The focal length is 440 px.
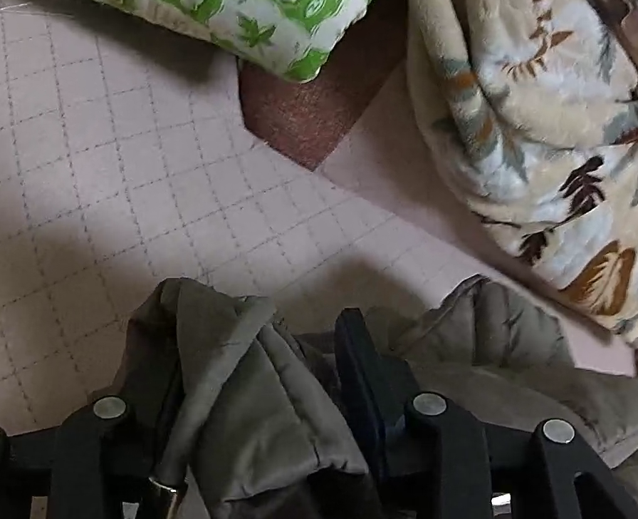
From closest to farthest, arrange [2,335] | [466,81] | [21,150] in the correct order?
[2,335] → [21,150] → [466,81]

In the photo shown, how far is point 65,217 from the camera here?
0.767 feet

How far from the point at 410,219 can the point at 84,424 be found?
406 millimetres

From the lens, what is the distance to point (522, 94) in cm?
31.0

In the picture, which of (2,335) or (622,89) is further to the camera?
(622,89)

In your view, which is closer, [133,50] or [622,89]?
[133,50]

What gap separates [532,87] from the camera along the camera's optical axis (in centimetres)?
32.2

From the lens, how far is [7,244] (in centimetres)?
20.7

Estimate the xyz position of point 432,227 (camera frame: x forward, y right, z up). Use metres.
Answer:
(0.452, 0.120, 0.032)

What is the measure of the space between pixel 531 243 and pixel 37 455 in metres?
0.477

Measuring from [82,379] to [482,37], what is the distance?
12.70 inches

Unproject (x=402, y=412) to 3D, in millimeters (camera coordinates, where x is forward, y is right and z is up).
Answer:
(81, 17, -30)

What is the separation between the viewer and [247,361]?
0.303 ft

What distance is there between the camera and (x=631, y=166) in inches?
16.16

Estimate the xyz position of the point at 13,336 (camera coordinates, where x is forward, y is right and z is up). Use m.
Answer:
(0.194, -0.164, -0.048)

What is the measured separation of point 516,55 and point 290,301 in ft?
0.806

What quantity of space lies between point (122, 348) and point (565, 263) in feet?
1.502

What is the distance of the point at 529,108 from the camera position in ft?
1.045

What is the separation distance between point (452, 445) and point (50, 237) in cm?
24.3

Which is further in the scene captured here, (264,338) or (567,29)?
(567,29)

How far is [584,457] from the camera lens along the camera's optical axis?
2.54 inches

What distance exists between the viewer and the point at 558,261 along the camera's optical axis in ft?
1.483

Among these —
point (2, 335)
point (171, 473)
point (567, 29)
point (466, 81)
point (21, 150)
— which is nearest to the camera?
point (171, 473)
